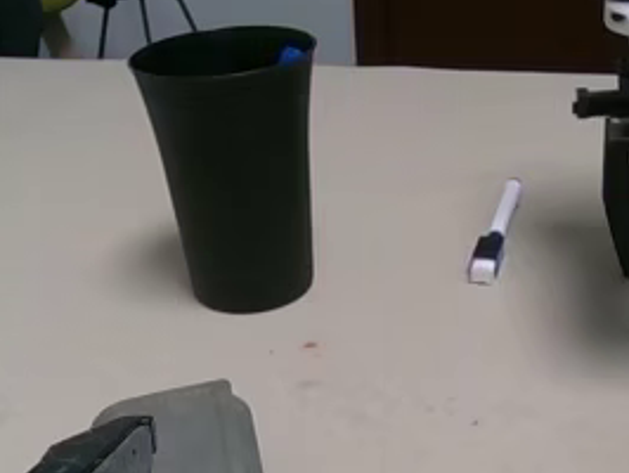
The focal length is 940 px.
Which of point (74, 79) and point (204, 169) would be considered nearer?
point (204, 169)

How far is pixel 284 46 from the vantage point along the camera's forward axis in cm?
43.6

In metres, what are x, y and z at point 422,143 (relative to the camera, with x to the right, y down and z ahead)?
(0.070, -0.060, 0.613)

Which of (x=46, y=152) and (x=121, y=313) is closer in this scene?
(x=121, y=313)

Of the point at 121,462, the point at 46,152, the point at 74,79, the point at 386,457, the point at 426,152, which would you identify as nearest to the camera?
the point at 121,462

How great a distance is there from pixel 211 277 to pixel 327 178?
0.546 ft

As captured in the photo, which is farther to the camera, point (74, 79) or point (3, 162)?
point (74, 79)

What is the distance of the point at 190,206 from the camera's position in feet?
1.35

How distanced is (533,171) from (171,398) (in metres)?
0.30

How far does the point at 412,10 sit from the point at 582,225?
5.969 ft

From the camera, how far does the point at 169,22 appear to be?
243.4 centimetres

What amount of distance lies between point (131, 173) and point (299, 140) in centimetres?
22.8

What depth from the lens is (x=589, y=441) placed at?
0.33 m

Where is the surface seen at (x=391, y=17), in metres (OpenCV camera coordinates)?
(0.181, -0.510, 2.249)

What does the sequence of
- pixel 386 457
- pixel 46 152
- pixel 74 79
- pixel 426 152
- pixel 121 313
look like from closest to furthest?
1. pixel 386 457
2. pixel 121 313
3. pixel 426 152
4. pixel 46 152
5. pixel 74 79

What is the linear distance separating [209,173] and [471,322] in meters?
0.13

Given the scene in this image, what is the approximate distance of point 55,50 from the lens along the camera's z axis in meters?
1.89

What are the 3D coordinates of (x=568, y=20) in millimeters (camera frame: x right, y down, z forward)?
(563, -476, 2109)

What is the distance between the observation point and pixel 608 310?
0.41 metres

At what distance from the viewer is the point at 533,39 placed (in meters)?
2.16

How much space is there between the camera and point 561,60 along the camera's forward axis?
2149 mm

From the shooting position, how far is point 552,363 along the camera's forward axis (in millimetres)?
373
